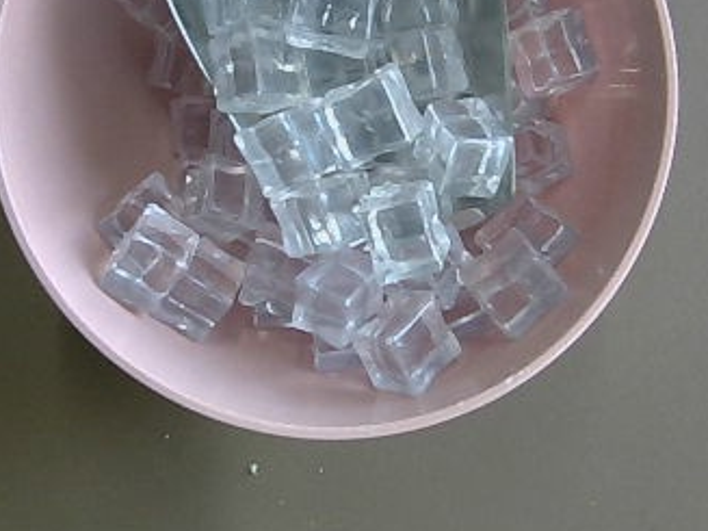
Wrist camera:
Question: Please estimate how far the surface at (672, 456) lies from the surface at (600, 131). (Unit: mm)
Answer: 139 mm or so.

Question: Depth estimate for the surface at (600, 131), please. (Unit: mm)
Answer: I'd say 327 mm.

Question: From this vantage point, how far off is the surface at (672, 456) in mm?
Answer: Looks like 391 mm.

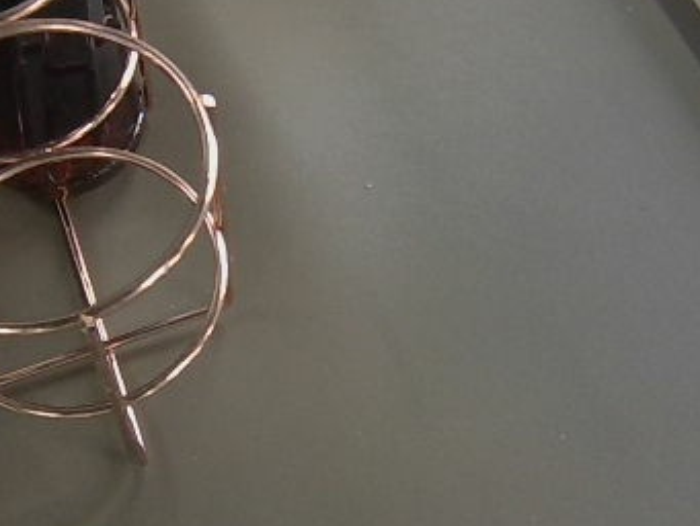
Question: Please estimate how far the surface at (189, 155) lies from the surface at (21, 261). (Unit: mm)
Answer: 74 mm or so.

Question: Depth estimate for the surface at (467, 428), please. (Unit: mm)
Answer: I'd say 320 mm.

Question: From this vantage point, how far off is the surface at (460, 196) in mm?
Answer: Looks like 362 mm.

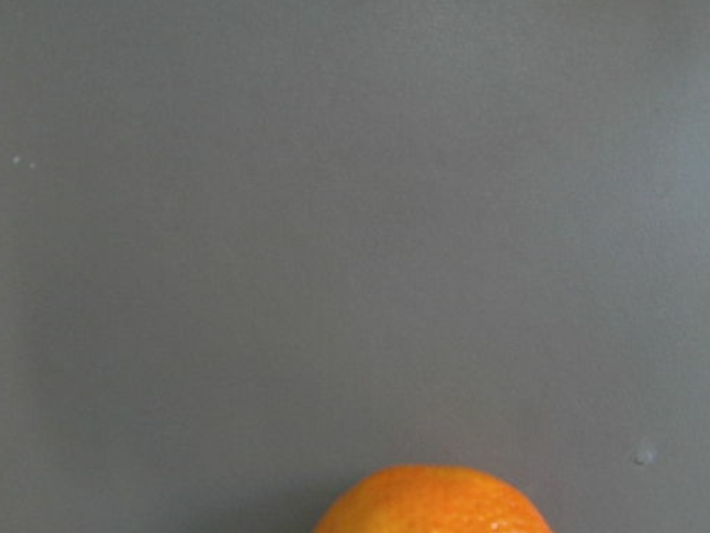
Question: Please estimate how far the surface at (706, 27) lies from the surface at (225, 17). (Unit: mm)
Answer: 145 mm or so.

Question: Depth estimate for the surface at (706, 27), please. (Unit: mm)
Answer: I'd say 194 mm.

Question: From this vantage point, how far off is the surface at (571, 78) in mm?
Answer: Looks like 195 mm.

